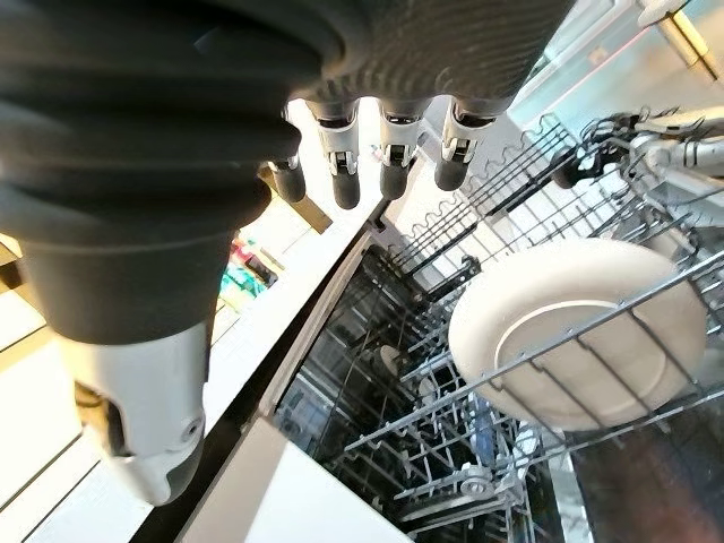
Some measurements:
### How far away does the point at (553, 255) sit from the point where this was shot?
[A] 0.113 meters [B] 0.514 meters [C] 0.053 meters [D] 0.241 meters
D

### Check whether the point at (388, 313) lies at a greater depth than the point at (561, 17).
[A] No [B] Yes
B

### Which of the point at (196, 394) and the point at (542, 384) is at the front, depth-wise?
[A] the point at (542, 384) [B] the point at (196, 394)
B

